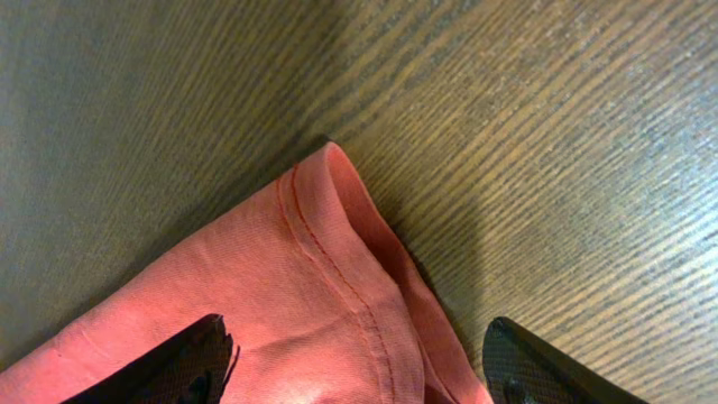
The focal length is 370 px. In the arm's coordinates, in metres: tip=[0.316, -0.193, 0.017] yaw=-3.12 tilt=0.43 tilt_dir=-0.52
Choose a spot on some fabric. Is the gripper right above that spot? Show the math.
Fabric: at (297, 265)
Going straight down, the gripper lands at: (376, 304)
Gap right in the image ≈ -0.025 m
Gap up in the image ≈ 0.011 m
Image right, in the arm's axes = (cos(yaw), sin(yaw)) = (cos(-3.12), sin(-3.12)) = (-1.000, -0.022)
Image up, in the arm's axes = (-sin(yaw), cos(yaw)) = (0.022, -1.000)
Move = gap right × image right + gap up × image up = -0.025 × (-1.000, -0.022) + 0.011 × (0.022, -1.000) = (0.025, -0.010) m
New position = tip + move = (0.316, -0.193) + (0.025, -0.010) = (0.341, -0.203) m
Length of the move = √(0.025² + (-0.010)²) = 0.027 m
Lined up (within 0.02 m)? 0.027 ≥ 0.02, so no
